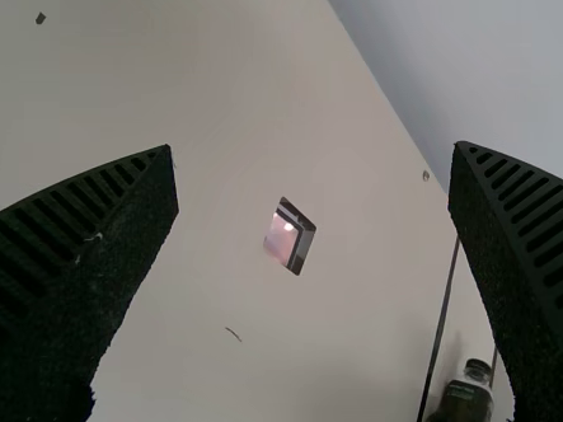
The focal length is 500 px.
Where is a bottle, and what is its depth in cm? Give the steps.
Location: (465, 406)
Endpoints: (434, 413), (491, 413)
Apparent size = 491 - 434 = 57 px
Real size ≈ 7.5 cm
Depth = focal length · real size / apparent size = 500 · 7.5 / 57 = 65.8 cm
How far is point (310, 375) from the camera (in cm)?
47.5
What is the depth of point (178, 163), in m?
0.355
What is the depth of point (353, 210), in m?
0.546
